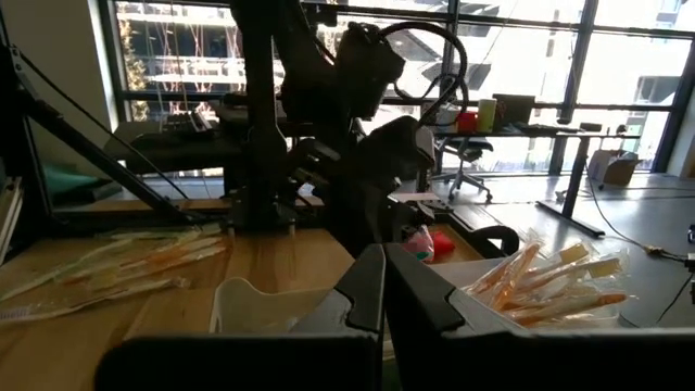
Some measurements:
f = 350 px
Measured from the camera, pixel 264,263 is 53.7 cm away.
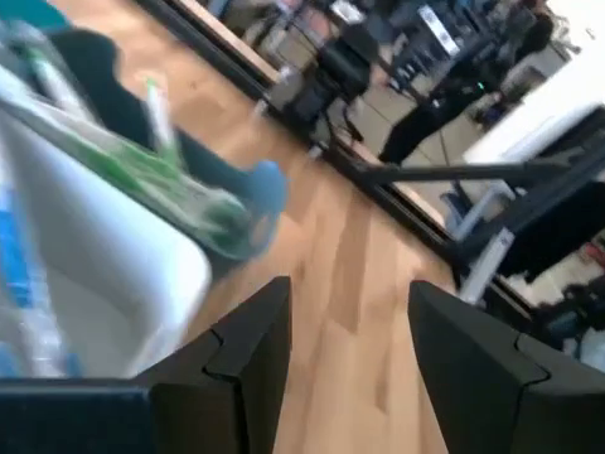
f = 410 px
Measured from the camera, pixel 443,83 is 172.6 cm away.
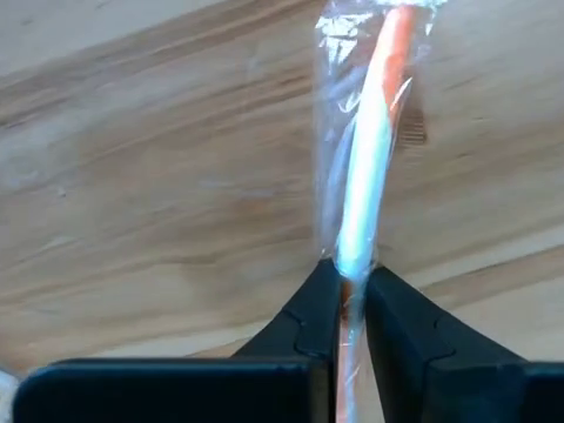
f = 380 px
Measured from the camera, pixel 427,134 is 9.0 cm away.
